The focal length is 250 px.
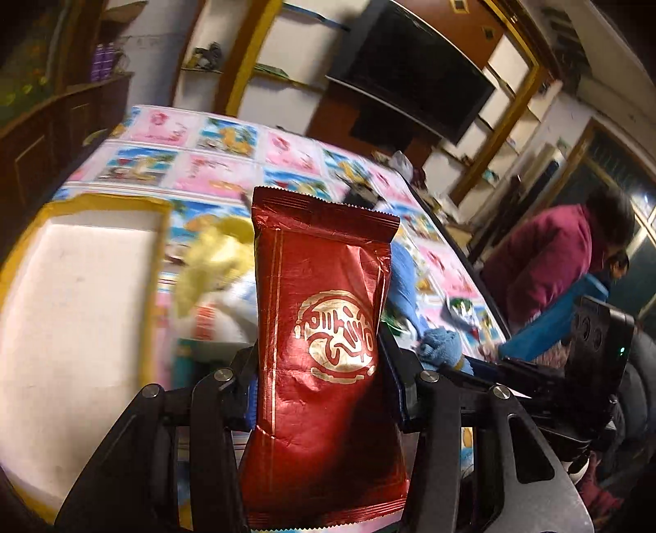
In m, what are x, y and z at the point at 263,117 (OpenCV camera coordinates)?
(-0.388, -0.953, 1.367)

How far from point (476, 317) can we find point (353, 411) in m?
0.373

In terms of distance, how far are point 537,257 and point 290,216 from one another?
31.00 inches

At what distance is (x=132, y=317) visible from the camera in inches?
6.60

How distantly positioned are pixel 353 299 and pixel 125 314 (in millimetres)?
195

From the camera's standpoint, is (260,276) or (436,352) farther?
(436,352)

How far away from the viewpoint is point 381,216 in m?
0.138

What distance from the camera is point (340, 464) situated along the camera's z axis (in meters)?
0.071

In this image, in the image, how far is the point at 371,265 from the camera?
0.128 metres

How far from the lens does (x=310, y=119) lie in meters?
1.469

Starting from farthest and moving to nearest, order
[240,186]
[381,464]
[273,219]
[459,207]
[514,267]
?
[459,207]
[514,267]
[240,186]
[273,219]
[381,464]

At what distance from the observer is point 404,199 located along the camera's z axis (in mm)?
623

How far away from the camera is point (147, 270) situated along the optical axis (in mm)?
203

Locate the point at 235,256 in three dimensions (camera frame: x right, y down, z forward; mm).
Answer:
(-79, -11, 213)

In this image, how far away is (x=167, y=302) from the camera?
19.7 centimetres

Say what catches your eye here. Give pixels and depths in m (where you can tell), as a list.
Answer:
- red foil packet [324,287]: 0.110 m
- maroon jacket [554,263]

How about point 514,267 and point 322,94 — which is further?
point 322,94

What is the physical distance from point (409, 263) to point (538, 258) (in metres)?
0.589
